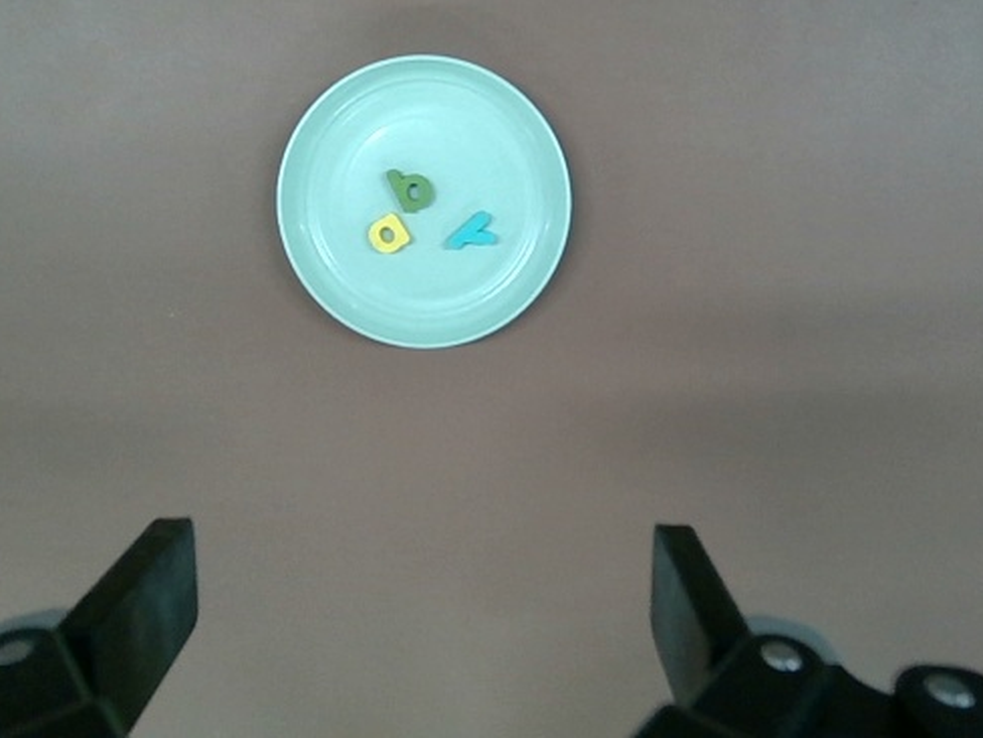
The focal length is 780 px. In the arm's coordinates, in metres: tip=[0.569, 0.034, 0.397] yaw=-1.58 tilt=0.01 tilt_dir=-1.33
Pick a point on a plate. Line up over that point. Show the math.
Plate: at (426, 188)
Going straight down, the gripper lands at: (457, 278)
Error right in the picture ≈ -0.021 m
Error up in the picture ≈ 0.064 m
Picture right, in the arm's axes = (cos(yaw), sin(yaw)) = (cos(-1.58), sin(-1.58)) = (-0.009, -1.000)
Picture up, in the arm's axes = (-sin(yaw), cos(yaw)) = (1.000, -0.009)
Move = error right * picture right + error up * picture up = -0.021 * (-0.009, -1.000) + 0.064 * (1.000, -0.009) = (0.064, 0.020) m
Target = tip + move = (0.569, 0.034) + (0.064, 0.020) = (0.633, 0.054) m
Distance to move = sqrt(0.064^2 + 0.020^2) = 0.067 m
Already lined up (within 0.02 m)? 0.067 >= 0.02, so no
